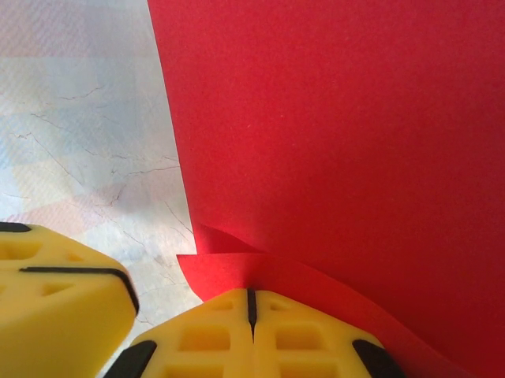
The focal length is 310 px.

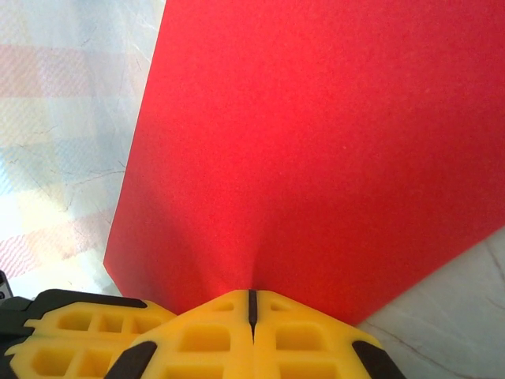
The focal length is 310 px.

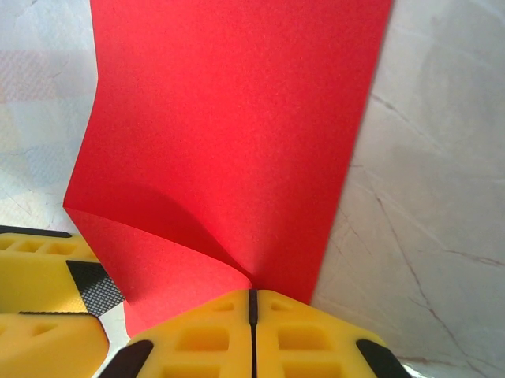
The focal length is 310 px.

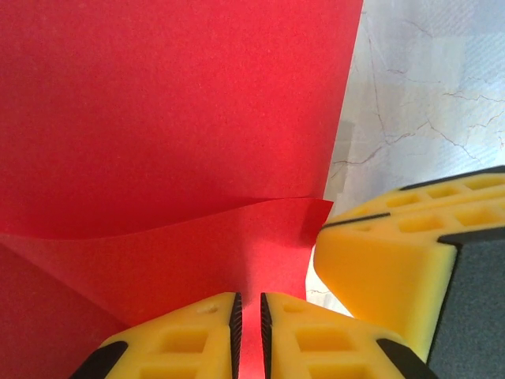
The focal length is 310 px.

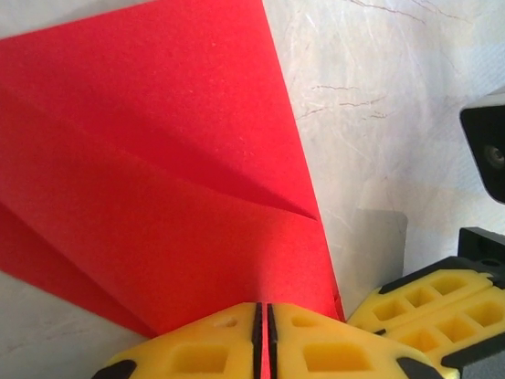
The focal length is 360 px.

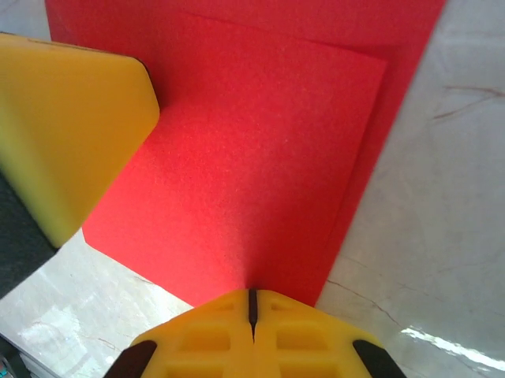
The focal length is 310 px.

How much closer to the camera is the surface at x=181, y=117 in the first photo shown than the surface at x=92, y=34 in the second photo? 1.2 inches.
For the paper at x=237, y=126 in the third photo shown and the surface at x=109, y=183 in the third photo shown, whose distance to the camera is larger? The surface at x=109, y=183 in the third photo shown.
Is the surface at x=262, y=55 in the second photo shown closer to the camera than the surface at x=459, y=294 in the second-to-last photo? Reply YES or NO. YES.
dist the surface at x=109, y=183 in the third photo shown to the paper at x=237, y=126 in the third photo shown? 2.4 inches.
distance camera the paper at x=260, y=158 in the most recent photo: 2.8 inches.
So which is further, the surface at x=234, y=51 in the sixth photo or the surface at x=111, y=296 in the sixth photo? The surface at x=111, y=296 in the sixth photo.
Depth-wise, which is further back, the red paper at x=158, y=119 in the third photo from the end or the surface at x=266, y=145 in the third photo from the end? The surface at x=266, y=145 in the third photo from the end.
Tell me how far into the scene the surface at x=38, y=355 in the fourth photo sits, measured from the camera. 2.5 inches.
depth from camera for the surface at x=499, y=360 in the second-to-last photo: 3.7 inches.
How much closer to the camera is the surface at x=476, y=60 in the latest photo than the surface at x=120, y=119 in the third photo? 2.3 inches.
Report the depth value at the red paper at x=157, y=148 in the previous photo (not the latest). 2.7 inches.
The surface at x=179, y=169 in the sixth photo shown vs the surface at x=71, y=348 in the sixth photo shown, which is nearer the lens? The surface at x=179, y=169 in the sixth photo shown.
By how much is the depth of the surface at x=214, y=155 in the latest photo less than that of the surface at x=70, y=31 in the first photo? 1.5 inches.
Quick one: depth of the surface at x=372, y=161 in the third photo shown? 2.6 inches.
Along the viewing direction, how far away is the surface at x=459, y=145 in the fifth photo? 7.4 inches.
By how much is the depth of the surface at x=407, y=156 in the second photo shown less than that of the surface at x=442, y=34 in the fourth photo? 2.7 inches.
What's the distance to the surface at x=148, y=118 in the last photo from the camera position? 2.9 inches.
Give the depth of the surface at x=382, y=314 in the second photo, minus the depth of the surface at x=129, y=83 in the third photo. -1.2 inches.
